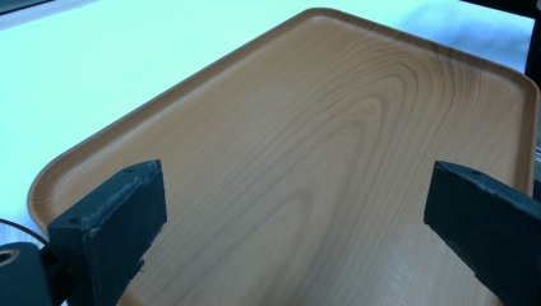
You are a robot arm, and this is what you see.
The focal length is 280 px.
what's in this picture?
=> a brown wood-grain tray with a raised rim sits on a pale surface, with the gripper's two dark fingers reaching in from the sides.
Could you check which is nearer to the camera, the spot at pixel (x=114, y=188) or the spot at pixel (x=262, y=134)?
=> spot at pixel (x=114, y=188)
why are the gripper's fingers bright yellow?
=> they aren't yellow, they're a dark, nearly black colour.
which of the tray at (x=306, y=166) and the spot at pixel (x=106, y=227) does the camera see from farther away
=> tray at (x=306, y=166)
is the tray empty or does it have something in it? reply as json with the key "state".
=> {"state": "empty"}
Guess how far the spot at pixel (x=310, y=281) is from the lens. I need it in m. Just the number.
=> 0.151
